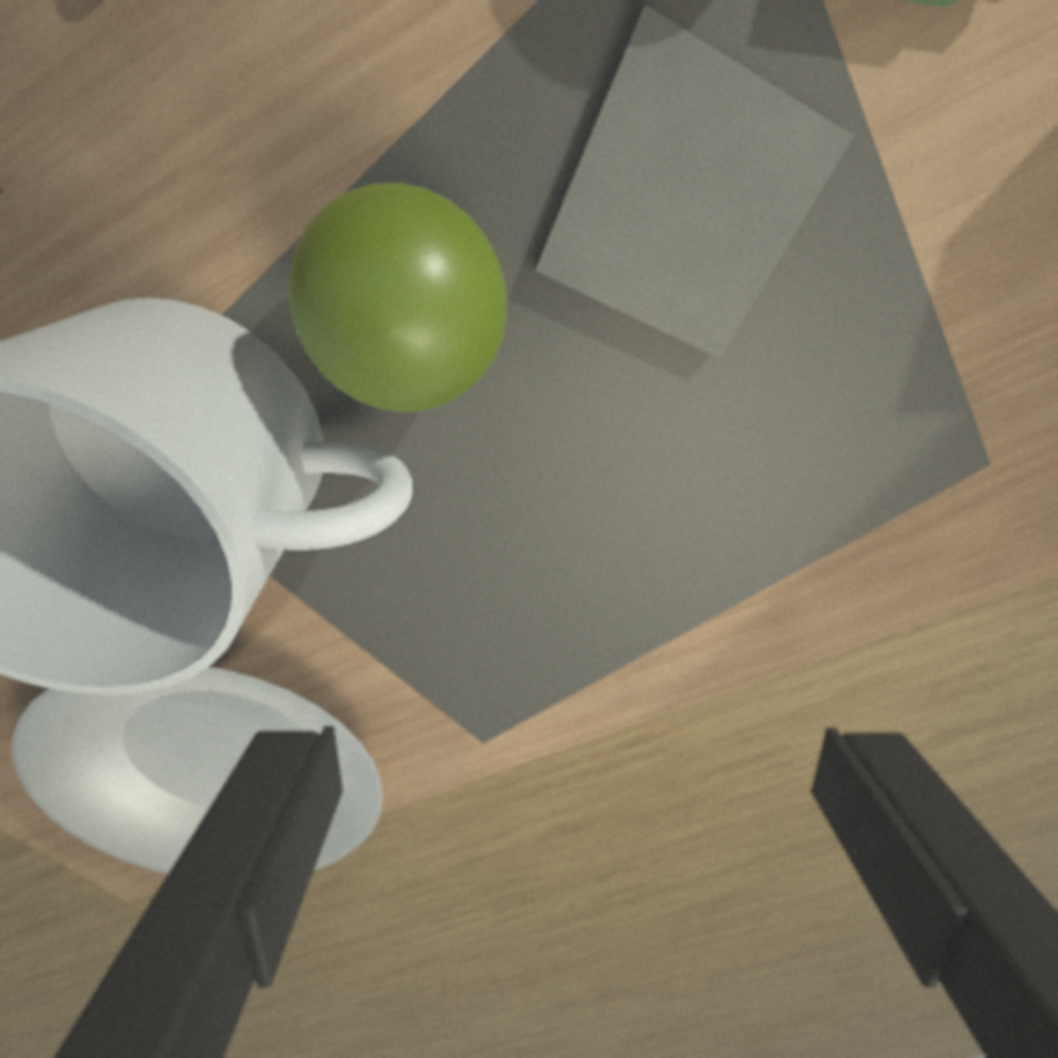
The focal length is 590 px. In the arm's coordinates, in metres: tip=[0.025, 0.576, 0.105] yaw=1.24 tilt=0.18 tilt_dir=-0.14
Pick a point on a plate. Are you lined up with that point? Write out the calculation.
Plate: at (170, 762)
Going straight down, the gripper lands at: (539, 454)
Error right in the picture ≈ -0.179 m
Error up in the picture ≈ -0.161 m
Picture right, in the arm's axes = (cos(yaw), sin(yaw)) = (cos(1.24), sin(1.24)) = (0.325, 0.946)
Picture up, in the arm's axes = (-sin(yaw), cos(yaw)) = (-0.946, 0.325)
Move = error right × picture right + error up × picture up = -0.179 × (0.325, 0.946) + (-0.161) × (-0.946, 0.325) = (0.094, -0.222) m
New position = tip + move = (0.025, 0.576) + (0.094, -0.222) = (0.119, 0.354) m
Length of the move = √(0.094² + (-0.222)²) = 0.241 m
Lined up (within 0.02 m)? 0.241 ≥ 0.02, so no
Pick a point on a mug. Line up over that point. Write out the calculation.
Mug: at (123, 526)
Going straight down, the gripper lands at: (539, 454)
Error right in the picture ≈ -0.150 m
Error up in the picture ≈ -0.022 m
Picture right, in the arm's axes = (cos(yaw), sin(yaw)) = (cos(1.24), sin(1.24)) = (0.325, 0.946)
Picture up, in the arm's axes = (-sin(yaw), cos(yaw)) = (-0.946, 0.325)
Move = error right × picture right + error up × picture up = -0.150 × (0.325, 0.946) + (-0.022) × (-0.946, 0.325) = (-0.028, -0.149) m
New position = tip + move = (0.025, 0.576) + (-0.028, -0.149) = (-0.003, 0.427) m
Length of the move = √((-0.028)² + (-0.149)²) = 0.152 m
Lined up before moving (within 0.02 m)? 0.152 ≥ 0.02, so no
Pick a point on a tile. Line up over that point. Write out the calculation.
Tile: at (688, 187)
Going straight down, the gripper lands at: (539, 454)
Error right in the picture ≈ 0.041 m
Error up in the picture ≈ 0.085 m
Picture right, in the arm's axes = (cos(yaw), sin(yaw)) = (cos(1.24), sin(1.24)) = (0.325, 0.946)
Picture up, in the arm's axes = (-sin(yaw), cos(yaw)) = (-0.946, 0.325)
Move = error right × picture right + error up × picture up = 0.041 × (0.325, 0.946) + 0.085 × (-0.946, 0.325) = (-0.067, 0.066) m
New position = tip + move = (0.025, 0.576) + (-0.067, 0.066) = (-0.042, 0.642) m
Length of the move = √((-0.067)² + 0.066²) = 0.094 m
Lined up before moving (within 0.02 m)? 0.094 ≥ 0.02, so no
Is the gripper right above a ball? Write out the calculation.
Ball: at (397, 297)
Going straight down, the gripper lands at: (539, 454)
Error right in the picture ≈ -0.036 m
Error up in the picture ≈ 0.064 m
Picture right, in the arm's axes = (cos(yaw), sin(yaw)) = (cos(1.24), sin(1.24)) = (0.325, 0.946)
Picture up, in the arm's axes = (-sin(yaw), cos(yaw)) = (-0.946, 0.325)
Move = error right × picture right + error up × picture up = -0.036 × (0.325, 0.946) + 0.064 × (-0.946, 0.325) = (-0.072, -0.013) m
New position = tip + move = (0.025, 0.576) + (-0.072, -0.013) = (-0.047, 0.563) m
Length of the move = √((-0.072)² + (-0.013)²) = 0.073 m
Lined up (within 0.02 m)? 0.073 ≥ 0.02, so no
